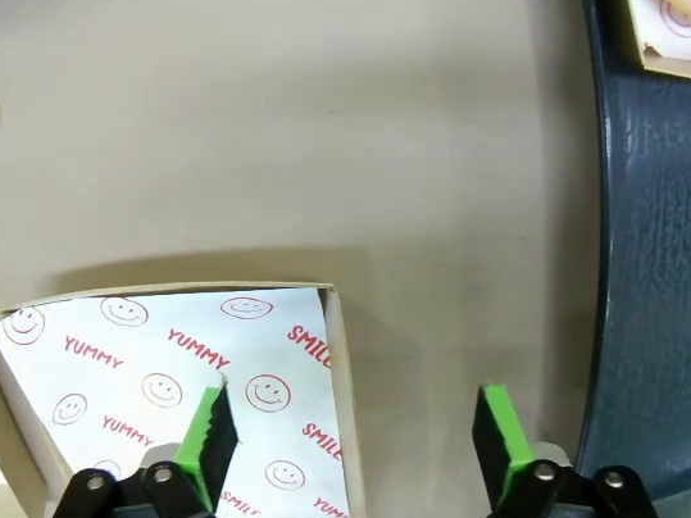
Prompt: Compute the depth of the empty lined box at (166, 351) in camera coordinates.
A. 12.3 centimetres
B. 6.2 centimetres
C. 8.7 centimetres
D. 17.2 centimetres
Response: D

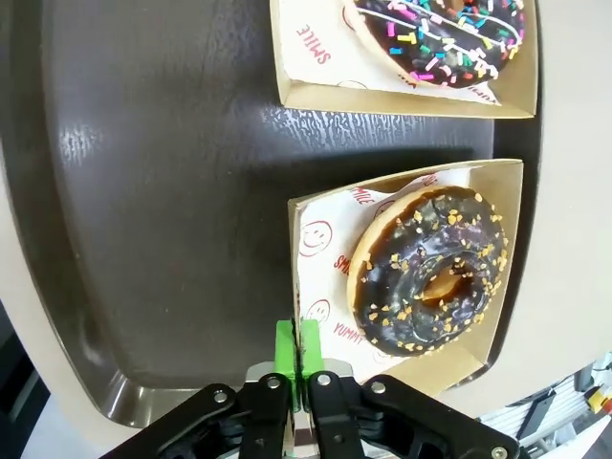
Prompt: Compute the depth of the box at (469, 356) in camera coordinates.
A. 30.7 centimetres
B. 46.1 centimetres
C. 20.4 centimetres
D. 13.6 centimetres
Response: C

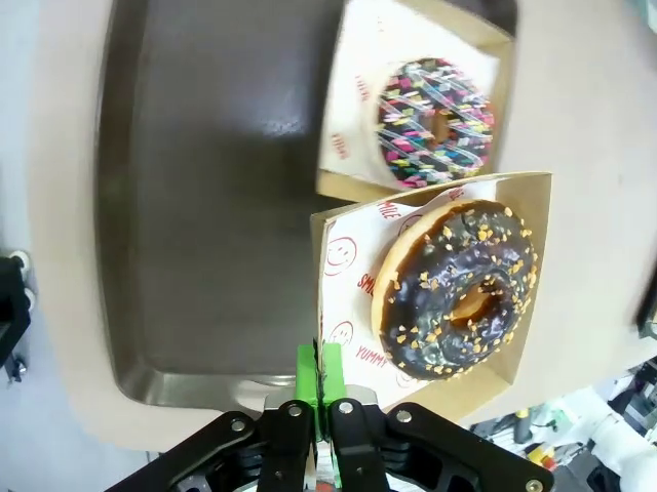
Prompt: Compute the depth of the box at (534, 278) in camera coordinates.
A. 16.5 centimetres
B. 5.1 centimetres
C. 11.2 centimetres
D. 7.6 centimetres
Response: A

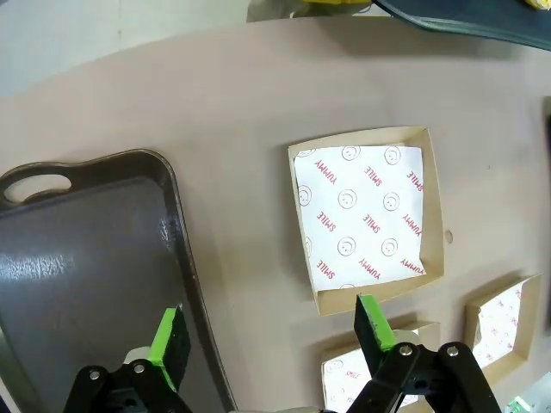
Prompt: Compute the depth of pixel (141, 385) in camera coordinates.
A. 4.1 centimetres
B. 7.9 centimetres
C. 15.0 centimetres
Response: B

